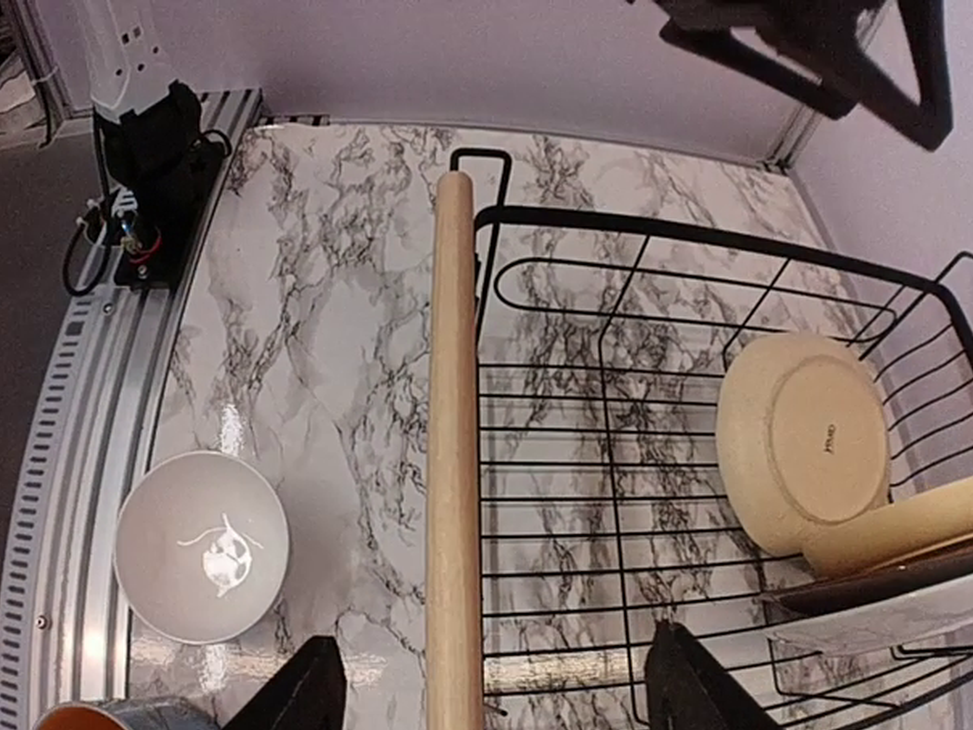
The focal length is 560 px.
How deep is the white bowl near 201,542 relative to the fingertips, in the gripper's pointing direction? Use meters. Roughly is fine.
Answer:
0.19 m
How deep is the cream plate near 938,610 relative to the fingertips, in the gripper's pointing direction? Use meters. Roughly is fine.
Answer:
0.07 m
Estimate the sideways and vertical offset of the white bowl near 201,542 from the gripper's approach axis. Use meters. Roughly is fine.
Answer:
left: 0.20 m; down: 0.16 m
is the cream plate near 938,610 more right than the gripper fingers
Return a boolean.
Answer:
true
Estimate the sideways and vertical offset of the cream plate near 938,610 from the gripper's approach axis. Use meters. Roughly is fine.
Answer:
right: 0.24 m; down: 0.11 m
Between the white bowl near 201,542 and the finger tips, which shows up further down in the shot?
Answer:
the finger tips
